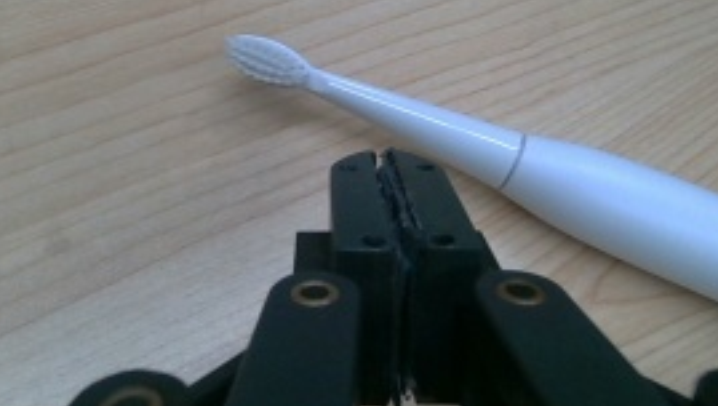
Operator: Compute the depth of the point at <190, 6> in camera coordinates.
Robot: 172 mm
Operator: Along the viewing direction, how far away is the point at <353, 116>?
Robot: 164 mm
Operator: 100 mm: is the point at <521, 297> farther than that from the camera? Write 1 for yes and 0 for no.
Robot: 0
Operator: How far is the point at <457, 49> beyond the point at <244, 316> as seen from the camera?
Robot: 47 mm
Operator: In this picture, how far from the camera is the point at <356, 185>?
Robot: 94 mm
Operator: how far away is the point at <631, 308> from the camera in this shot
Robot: 154 mm
